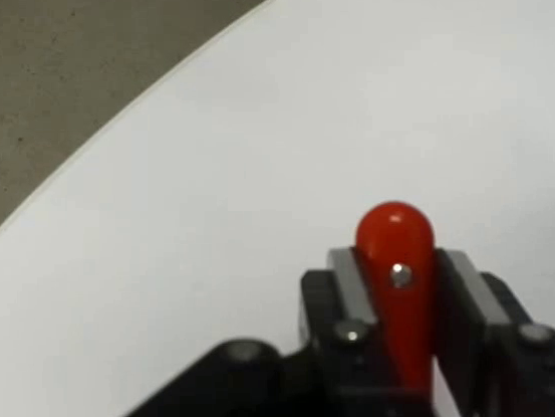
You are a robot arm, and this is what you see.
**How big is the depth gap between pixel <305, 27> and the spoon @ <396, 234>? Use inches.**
2.7 in.

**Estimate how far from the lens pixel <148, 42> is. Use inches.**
41.3 in.

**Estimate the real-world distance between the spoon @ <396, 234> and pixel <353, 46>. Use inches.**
3.4 in.

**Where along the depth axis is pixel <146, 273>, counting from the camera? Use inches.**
8.4 in.

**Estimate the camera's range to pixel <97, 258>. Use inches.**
8.5 in.

